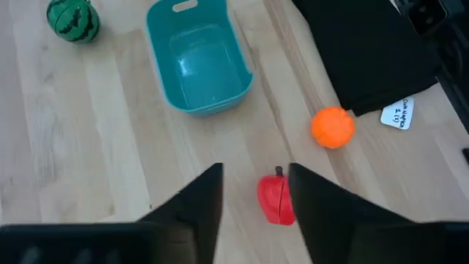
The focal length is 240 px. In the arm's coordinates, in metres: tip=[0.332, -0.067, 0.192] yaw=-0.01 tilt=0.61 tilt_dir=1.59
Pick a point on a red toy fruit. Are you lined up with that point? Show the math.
Red toy fruit: at (274, 198)
Where the gripper would land if lowered vertically: (248, 190)
Gap right in the image ≈ 0.026 m
Gap up in the image ≈ -0.010 m
Image right, in the arm's axes = (cos(yaw), sin(yaw)) = (cos(-0.01), sin(-0.01)) = (1.000, -0.010)
Image up, in the arm's axes = (-sin(yaw), cos(yaw)) = (0.010, 1.000)
Move = gap right * image right + gap up * image up = 0.026 * (1.000, -0.010) + (-0.010) * (0.010, 1.000) = (0.026, -0.010) m
Target = tip + move = (0.332, -0.067) + (0.026, -0.010) = (0.358, -0.077) m
Length of the move = sqrt(0.026^2 + (-0.010)^2) = 0.028 m
Lined up (within 0.02 m)? 0.028 >= 0.02, so no
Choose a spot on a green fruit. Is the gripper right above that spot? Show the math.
Green fruit: at (72, 15)
Where the gripper would land if lowered vertically: (248, 190)
Gap right in the image ≈ -0.223 m
Gap up in the image ≈ 0.215 m
Image right, in the arm's axes = (cos(yaw), sin(yaw)) = (cos(-0.01), sin(-0.01)) = (1.000, -0.010)
Image up, in the arm's axes = (-sin(yaw), cos(yaw)) = (0.010, 1.000)
Move = gap right * image right + gap up * image up = -0.223 * (1.000, -0.010) + 0.215 * (0.010, 1.000) = (-0.221, 0.217) m
Target = tip + move = (0.332, -0.067) + (-0.221, 0.217) = (0.111, 0.150) m
Length of the move = sqrt((-0.221)^2 + 0.217^2) = 0.310 m
Lined up (within 0.02 m)? 0.310 >= 0.02, so no
